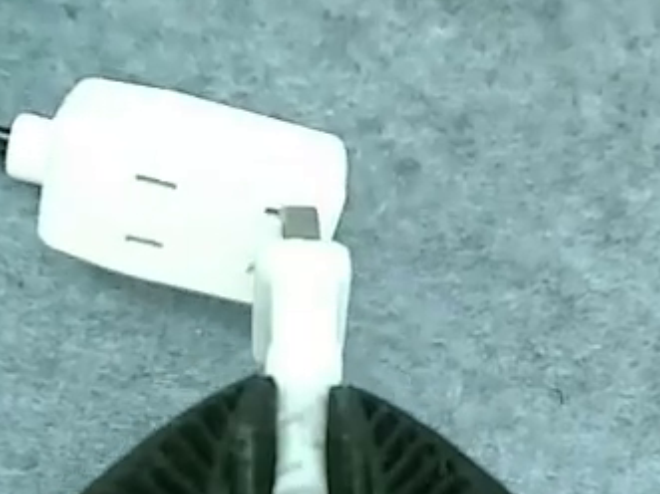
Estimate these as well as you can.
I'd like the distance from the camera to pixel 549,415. 197mm
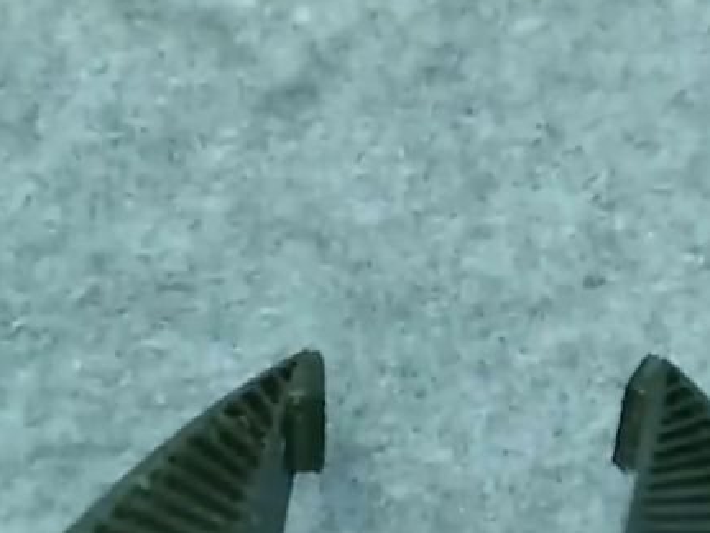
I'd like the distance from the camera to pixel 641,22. 129mm
